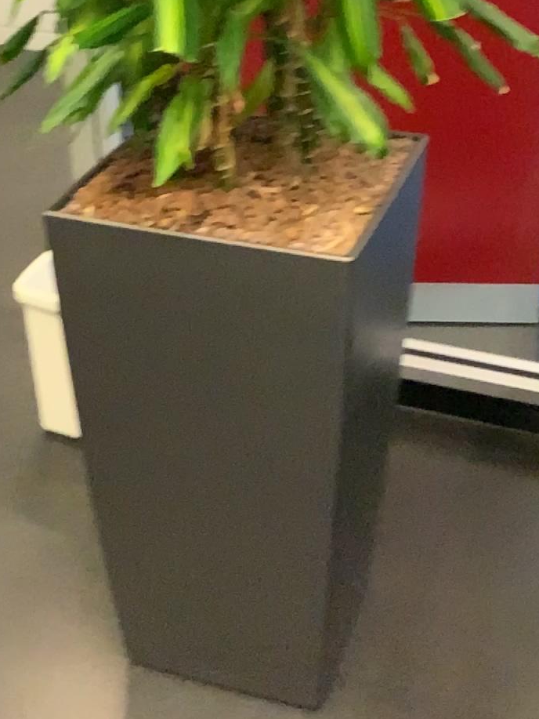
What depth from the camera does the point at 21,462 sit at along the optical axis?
7.65 ft

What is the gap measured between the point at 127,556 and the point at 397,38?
809 millimetres

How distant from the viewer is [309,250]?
4.63 ft

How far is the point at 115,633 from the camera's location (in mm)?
1934

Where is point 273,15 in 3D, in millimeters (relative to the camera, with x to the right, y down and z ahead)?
(6, -428, 1529)

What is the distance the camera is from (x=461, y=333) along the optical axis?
8.80 feet

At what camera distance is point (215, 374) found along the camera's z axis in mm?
1554

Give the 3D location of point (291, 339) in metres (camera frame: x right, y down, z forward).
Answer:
(0.03, -0.02, 1.48)

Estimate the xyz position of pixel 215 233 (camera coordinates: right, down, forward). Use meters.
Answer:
(-0.06, -0.15, 1.46)

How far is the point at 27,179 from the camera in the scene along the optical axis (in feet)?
11.0

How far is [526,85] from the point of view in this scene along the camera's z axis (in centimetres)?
243

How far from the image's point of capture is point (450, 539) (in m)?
2.14

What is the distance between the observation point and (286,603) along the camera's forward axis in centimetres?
173
